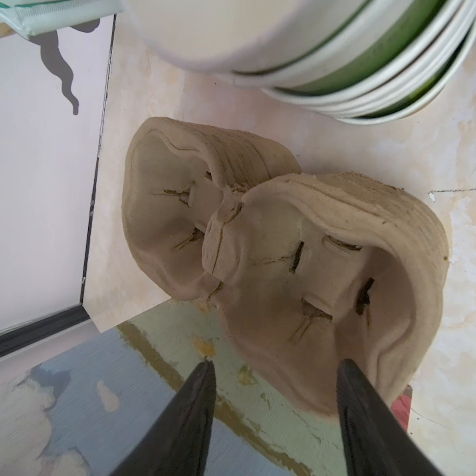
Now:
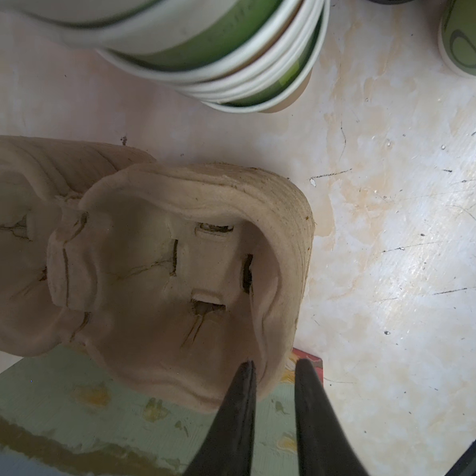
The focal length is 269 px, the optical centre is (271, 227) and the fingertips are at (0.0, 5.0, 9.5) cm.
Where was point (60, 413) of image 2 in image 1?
[182, 352]
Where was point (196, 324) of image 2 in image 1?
[304, 324]
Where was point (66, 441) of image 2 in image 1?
[183, 374]
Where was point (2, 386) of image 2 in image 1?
[150, 318]
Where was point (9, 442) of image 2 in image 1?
[150, 360]
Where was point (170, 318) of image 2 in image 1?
[281, 309]
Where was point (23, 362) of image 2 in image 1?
[164, 304]
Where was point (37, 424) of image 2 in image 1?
[167, 354]
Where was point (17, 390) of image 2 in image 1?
[158, 324]
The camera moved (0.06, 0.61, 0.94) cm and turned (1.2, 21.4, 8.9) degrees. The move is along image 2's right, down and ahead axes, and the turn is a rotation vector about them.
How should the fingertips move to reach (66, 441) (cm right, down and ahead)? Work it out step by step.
In image 1: (183, 374)
Lens distortion: small, but non-square pixels can throw off triangulation
Depth: about 14.6 cm
Right of the camera: about -11.2 cm
Down from the camera: about 10.9 cm
Offset = (right, down, depth) - fingertips = (-11.2, 10.9, 14.6) - (0.0, 5.0, 9.5) = (-11.2, 5.9, 5.1) cm
Between the fingers? no
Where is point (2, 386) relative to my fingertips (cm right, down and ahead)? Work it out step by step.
In image 1: (150, 318)
Lens distortion: small
Without the rotation = (150, 318) rotated by (-1.2, -21.4, -8.9) degrees = (18, 384)
Parallax in x = 18 - 2 = 16 px
Pixels from centre = 18 - 271 = -253 px
Depth = (focal length * move right - pixels from centre * move ahead) / parallax = (269 * 0.06 - (-253) * 0.94) / 16 = (16.14 - (-237.82)) / 16 = 253.96 / 16 = 15.9 cm
Right of the camera: about -15.9 cm
Down from the camera: about 8.9 cm
Offset = (right, down, depth) - fingertips = (-15.9, 8.9, 15.9) - (0.0, 5.0, 9.5) = (-15.9, 3.9, 6.4) cm
Between the fingers? no
